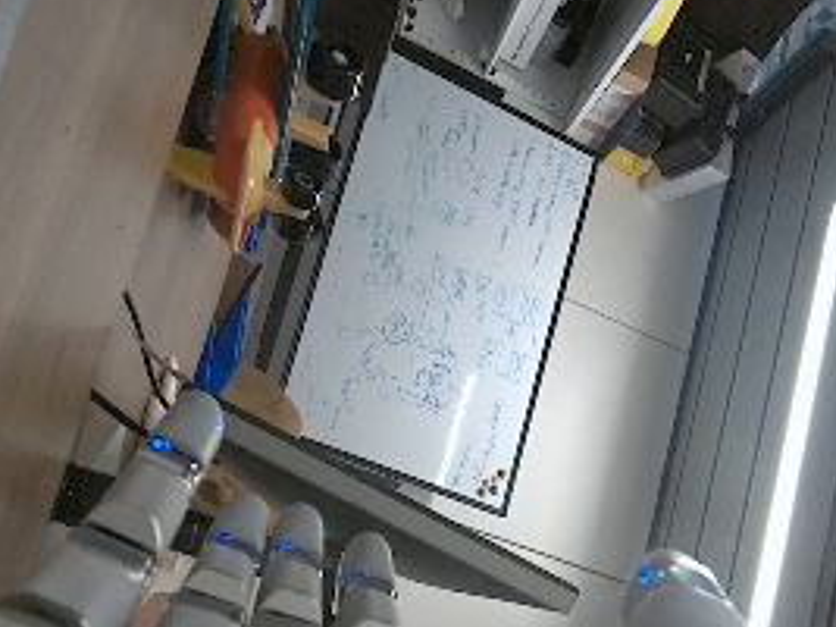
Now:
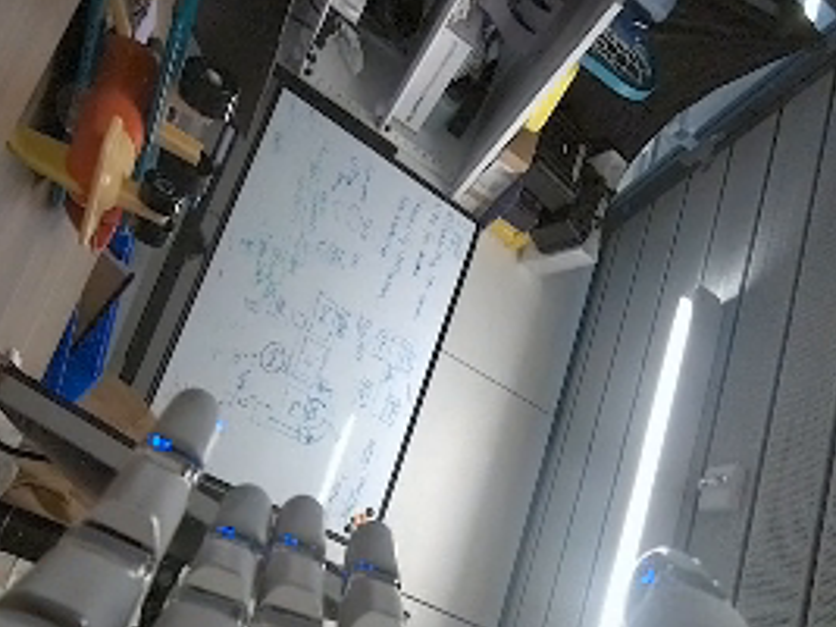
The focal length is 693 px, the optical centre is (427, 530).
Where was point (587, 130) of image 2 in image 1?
[712, 31]
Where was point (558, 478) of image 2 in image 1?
[698, 419]
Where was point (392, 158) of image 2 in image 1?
[501, 102]
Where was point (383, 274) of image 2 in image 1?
[499, 227]
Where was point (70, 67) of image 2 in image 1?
[207, 75]
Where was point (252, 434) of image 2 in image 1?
[378, 407]
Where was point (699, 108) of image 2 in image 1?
out of view
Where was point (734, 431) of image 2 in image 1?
out of view
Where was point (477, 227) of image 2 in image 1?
[594, 160]
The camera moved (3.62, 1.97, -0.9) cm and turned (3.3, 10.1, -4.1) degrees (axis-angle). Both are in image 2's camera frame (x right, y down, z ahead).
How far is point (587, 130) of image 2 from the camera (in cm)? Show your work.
Same point in image 1: (712, 31)
Lens distortion: small, but non-square pixels can throw off triangulation
Depth by eye: about 246.8 cm
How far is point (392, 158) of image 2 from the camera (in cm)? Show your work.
Same point in image 1: (501, 102)
Lens distortion: small, but non-square pixels can throw off triangulation
Depth by eye: about 232.0 cm
